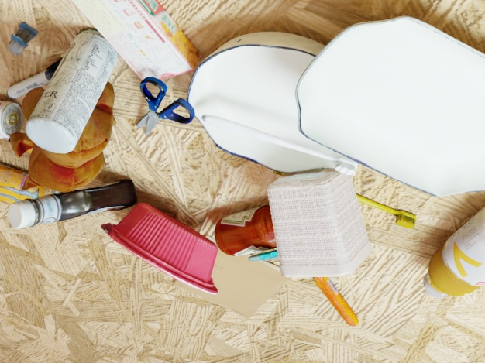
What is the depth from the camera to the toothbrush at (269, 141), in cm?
78.9
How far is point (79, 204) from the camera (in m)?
0.976
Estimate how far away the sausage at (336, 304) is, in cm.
111.1
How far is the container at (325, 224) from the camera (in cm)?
83.5
